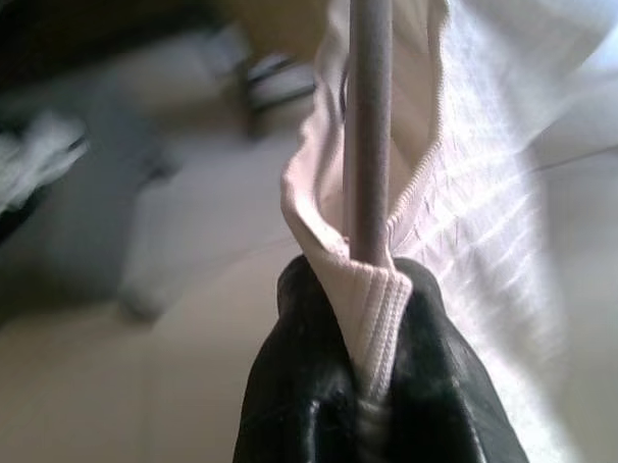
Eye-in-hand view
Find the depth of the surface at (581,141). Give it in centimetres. It's roughly 88.8 centimeters from the lens.
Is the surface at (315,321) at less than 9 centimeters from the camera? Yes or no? yes
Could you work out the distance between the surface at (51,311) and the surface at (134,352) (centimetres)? I get 18.6 centimeters.
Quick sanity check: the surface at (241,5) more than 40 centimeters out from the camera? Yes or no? yes
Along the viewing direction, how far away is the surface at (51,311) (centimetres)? Maybe 80.6 centimeters.
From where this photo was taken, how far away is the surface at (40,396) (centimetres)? The surface at (40,396) sits about 90.3 centimeters away.
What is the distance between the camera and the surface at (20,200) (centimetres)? Estimated at 74.7 centimeters.
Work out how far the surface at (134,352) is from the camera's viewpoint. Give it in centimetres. That's 90.0 centimeters.
